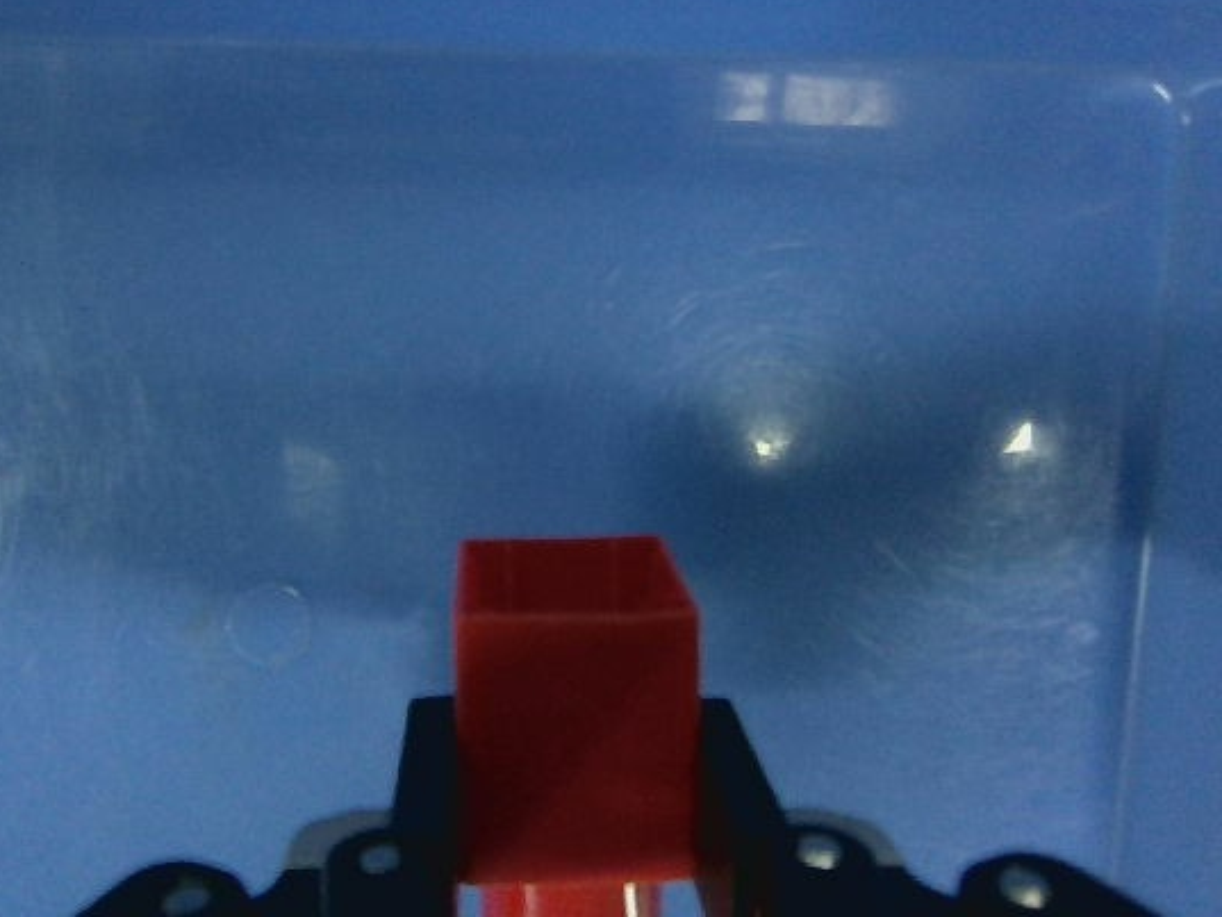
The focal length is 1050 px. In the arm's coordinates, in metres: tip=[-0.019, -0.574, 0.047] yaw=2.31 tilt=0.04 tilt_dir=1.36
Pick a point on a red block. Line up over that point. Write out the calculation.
Red block: at (574, 701)
Where the gripper would land: (581, 752)
Offset right in the image ~ -0.002 m
Offset up in the image ~ 0.015 m
Image right, in the arm's axes = (cos(yaw), sin(yaw)) = (cos(2.31), sin(2.31)) = (-0.674, 0.739)
Image up, in the arm's axes = (-sin(yaw), cos(yaw)) = (-0.739, -0.674)
Move = offset right * image right + offset up * image up = -0.002 * (-0.674, 0.739) + 0.015 * (-0.739, -0.674) = (-0.010, -0.012) m
Target = tip + move = (-0.019, -0.574) + (-0.010, -0.012) = (-0.029, -0.586) m
Distance to move = sqrt((-0.010)**2 + (-0.012)**2) = 0.016 m
Lined up before the move (within 0.02 m)? 0.016 < 0.02, so yes
